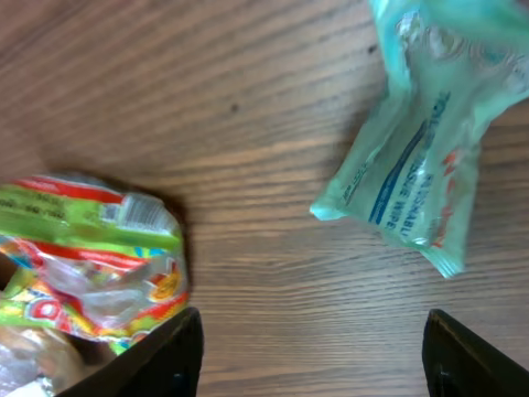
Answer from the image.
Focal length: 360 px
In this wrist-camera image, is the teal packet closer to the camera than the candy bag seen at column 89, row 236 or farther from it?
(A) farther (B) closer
B
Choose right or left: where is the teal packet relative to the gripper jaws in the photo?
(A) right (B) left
A
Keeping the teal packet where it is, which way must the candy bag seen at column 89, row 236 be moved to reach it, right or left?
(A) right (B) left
A
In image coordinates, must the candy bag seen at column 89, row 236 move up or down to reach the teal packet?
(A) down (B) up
B
